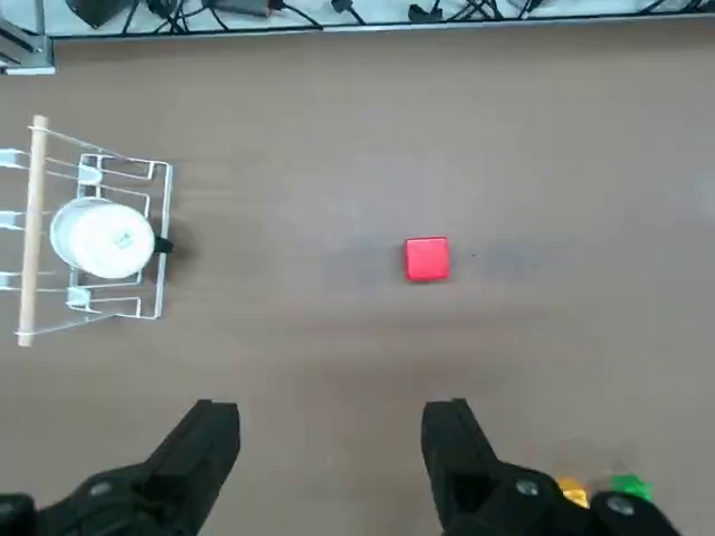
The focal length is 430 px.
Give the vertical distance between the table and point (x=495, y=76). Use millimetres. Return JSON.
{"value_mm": 0}

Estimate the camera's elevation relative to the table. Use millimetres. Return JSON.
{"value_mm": 619}

